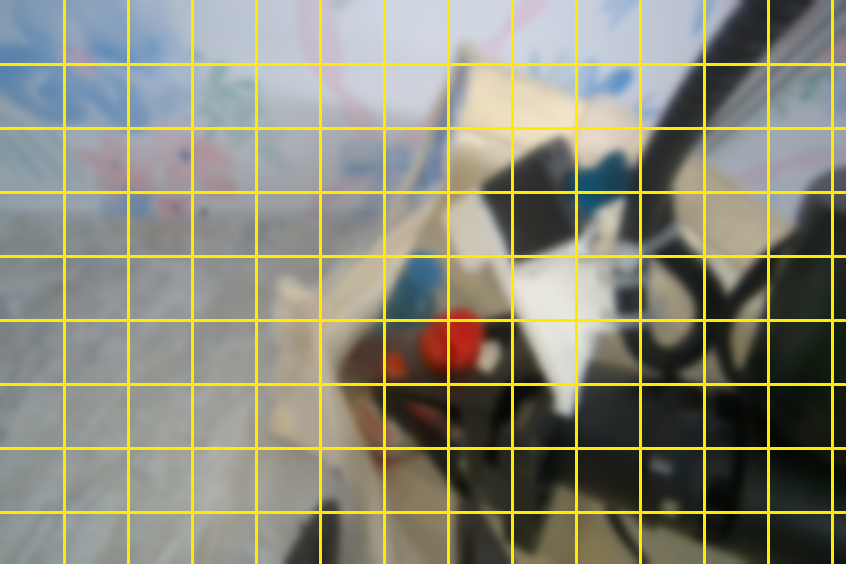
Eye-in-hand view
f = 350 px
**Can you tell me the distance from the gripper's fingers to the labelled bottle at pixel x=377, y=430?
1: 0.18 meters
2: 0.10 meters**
1

